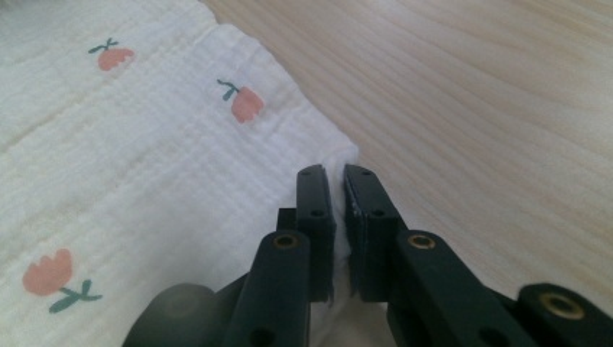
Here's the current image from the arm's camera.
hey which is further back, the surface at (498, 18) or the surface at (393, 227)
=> the surface at (498, 18)
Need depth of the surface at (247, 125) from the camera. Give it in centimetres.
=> 11.7 cm
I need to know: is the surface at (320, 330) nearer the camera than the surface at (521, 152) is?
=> yes
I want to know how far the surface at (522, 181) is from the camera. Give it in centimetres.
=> 11.2 cm
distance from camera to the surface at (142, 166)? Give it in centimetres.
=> 12.7 cm
